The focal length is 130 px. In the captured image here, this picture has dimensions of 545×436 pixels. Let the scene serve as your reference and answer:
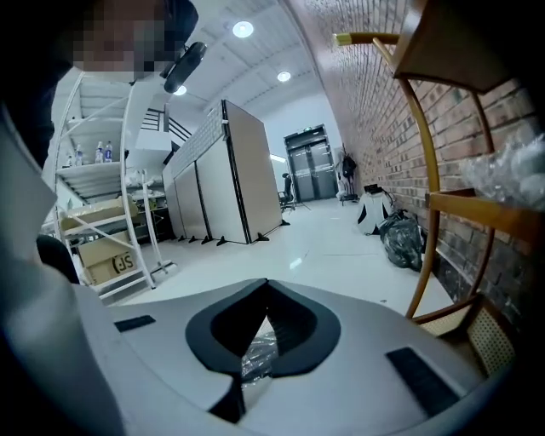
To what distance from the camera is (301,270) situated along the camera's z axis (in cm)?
74.2

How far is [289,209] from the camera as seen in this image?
408.2cm

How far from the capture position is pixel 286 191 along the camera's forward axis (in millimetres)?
3739

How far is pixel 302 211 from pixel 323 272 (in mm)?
2584

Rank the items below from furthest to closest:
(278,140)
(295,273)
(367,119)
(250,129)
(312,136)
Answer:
(278,140)
(312,136)
(250,129)
(367,119)
(295,273)

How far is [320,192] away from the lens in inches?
211.00

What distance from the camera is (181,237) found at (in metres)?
2.412

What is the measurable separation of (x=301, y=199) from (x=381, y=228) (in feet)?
17.115

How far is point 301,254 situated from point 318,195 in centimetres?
500.2

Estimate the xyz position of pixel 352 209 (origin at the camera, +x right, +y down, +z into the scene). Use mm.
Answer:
(1682, -110, 2296)

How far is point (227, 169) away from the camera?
1335 millimetres

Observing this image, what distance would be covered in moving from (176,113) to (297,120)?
518.1cm

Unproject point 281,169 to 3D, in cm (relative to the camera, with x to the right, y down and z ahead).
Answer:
(44.2, -159.1, 439.9)

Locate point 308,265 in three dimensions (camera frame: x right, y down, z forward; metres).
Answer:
(0.259, 0.331, 0.783)

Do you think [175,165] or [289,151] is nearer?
[175,165]

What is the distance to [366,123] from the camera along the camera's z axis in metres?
1.136

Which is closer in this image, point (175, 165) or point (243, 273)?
point (243, 273)

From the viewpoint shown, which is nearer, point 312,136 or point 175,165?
point 175,165

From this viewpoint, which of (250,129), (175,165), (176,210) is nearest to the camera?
(250,129)

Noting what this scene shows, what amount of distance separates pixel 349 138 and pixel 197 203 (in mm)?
3488

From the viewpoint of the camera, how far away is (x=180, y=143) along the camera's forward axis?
11.215 ft

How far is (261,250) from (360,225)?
3.163 feet

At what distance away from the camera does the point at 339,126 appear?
3553 millimetres
